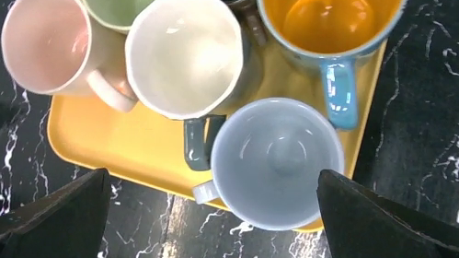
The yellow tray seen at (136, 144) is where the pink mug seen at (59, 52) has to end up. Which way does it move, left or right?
Right
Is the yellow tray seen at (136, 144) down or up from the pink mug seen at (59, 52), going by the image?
Down
